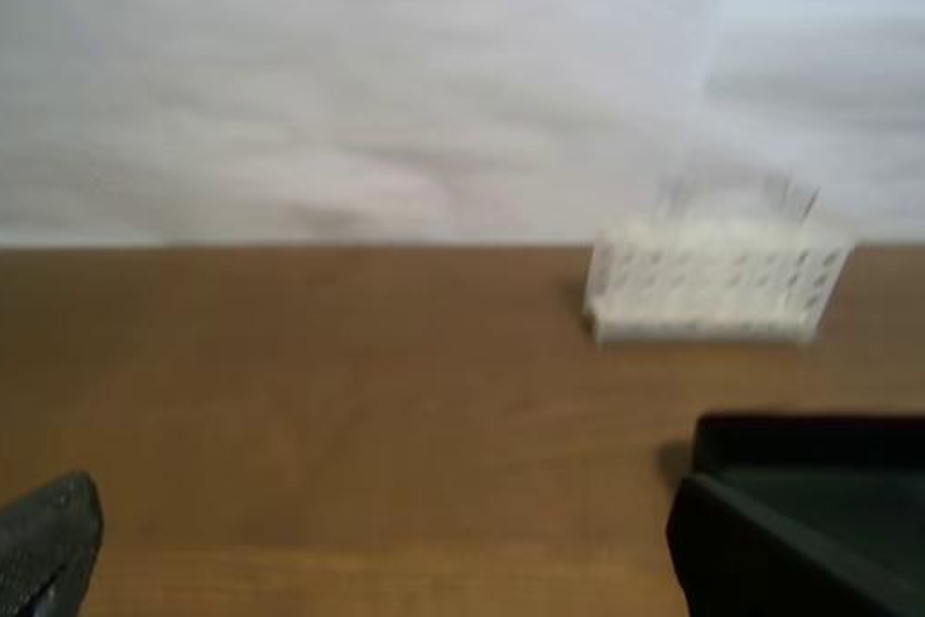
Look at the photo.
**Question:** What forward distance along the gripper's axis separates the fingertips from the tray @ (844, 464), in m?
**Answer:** 0.216 m

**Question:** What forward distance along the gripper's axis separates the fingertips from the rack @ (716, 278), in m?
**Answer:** 0.357 m

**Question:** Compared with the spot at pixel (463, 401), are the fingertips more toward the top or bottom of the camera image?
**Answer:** bottom

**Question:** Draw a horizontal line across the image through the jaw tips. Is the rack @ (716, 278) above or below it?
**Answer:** above

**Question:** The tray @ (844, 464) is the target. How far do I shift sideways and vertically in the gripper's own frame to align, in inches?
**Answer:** right: 10.6 in, down: 7.0 in

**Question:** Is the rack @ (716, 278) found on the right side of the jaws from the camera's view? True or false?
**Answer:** true

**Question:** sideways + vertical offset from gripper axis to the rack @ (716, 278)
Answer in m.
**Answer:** right: 0.240 m, down: 0.118 m

